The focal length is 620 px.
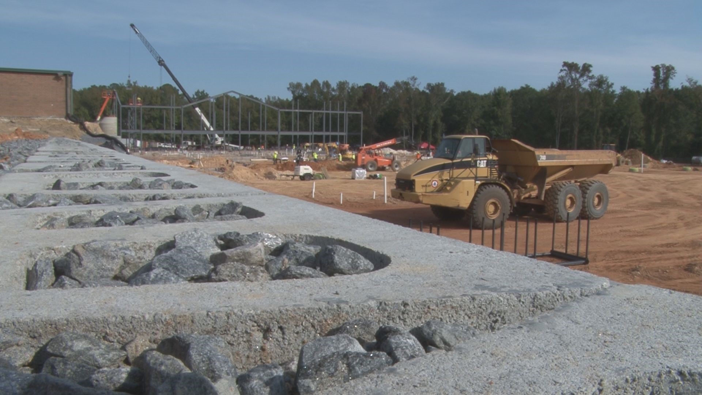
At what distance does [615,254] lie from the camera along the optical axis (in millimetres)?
11797

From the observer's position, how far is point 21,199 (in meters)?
7.82

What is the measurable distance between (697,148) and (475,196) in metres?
51.4

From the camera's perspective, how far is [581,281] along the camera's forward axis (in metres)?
3.51

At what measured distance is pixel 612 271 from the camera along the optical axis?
10.3 m

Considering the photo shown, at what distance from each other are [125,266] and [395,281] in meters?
2.21

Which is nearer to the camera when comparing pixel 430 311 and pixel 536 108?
pixel 430 311

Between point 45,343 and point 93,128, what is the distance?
5580 centimetres

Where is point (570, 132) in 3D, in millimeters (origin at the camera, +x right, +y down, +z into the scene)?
(22808, -6780, 64812)

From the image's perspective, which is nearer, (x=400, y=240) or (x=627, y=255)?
(x=400, y=240)

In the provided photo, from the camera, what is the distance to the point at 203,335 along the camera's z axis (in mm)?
2855

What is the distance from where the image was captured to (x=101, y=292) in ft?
10.7

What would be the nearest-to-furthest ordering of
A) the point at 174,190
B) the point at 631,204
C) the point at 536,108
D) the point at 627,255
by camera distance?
the point at 174,190
the point at 627,255
the point at 631,204
the point at 536,108

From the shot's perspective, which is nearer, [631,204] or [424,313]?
[424,313]

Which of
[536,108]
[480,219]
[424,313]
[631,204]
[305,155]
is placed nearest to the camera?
[424,313]

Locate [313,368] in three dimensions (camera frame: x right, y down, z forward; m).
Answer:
(-0.15, 0.68, 2.47)

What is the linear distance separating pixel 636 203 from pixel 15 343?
21464 mm

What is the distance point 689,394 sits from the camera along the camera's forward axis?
2477mm

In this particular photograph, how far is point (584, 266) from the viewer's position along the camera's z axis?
10.4 meters

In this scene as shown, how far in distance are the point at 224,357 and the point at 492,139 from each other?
14.4 m

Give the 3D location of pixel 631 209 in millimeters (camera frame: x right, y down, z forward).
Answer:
(8626, 377, 19203)

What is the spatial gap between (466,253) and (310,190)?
69.5ft

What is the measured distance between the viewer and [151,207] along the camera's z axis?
22.8 ft
